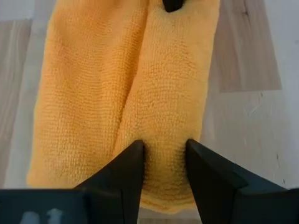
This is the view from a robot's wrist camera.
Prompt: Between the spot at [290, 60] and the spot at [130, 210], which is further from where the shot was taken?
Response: spot at [290, 60]

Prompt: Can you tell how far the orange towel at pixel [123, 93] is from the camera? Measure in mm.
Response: 120

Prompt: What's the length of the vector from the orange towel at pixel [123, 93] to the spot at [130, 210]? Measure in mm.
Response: 69

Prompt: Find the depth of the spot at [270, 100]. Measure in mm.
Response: 129

